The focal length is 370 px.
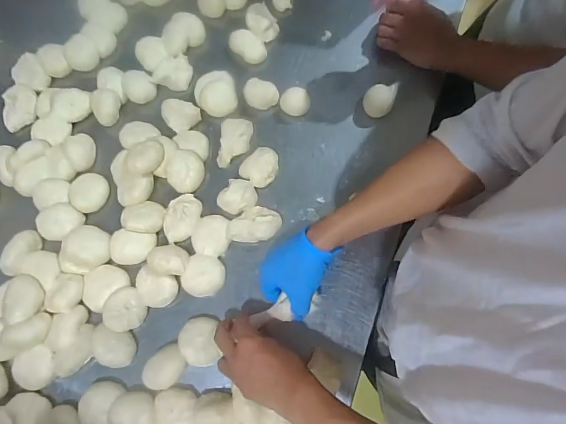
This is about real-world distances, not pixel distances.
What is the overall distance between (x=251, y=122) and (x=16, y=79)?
1.370ft

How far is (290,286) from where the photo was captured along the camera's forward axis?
47.0cm

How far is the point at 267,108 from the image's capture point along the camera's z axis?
2.064ft

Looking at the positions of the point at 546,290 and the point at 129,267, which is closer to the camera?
the point at 546,290

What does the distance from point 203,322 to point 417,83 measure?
1.667 feet

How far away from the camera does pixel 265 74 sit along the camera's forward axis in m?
0.64

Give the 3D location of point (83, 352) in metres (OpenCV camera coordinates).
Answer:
(-0.268, 0.189, 0.500)

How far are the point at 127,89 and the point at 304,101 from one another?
30.5 centimetres

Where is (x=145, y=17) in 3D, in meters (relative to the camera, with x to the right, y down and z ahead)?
(-0.256, -0.364, 0.698)

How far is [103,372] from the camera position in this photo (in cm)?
52.1

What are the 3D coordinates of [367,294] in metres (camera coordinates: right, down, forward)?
(0.121, 0.118, 0.532)

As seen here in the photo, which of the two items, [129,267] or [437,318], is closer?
[437,318]

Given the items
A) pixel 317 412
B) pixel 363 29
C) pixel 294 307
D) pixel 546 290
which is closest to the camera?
pixel 546 290

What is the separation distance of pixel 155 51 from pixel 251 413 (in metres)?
0.61

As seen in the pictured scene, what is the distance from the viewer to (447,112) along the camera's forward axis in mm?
573

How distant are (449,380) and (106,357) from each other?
428 mm

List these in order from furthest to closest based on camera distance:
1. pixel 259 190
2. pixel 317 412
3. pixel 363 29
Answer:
pixel 363 29 → pixel 259 190 → pixel 317 412

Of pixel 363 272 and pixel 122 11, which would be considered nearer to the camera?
pixel 363 272

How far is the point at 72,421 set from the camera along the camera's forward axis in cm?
49.2

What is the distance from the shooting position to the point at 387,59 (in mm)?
646

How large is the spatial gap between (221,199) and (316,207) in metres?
0.15

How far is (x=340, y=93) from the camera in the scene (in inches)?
25.40

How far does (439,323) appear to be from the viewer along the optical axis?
0.30m
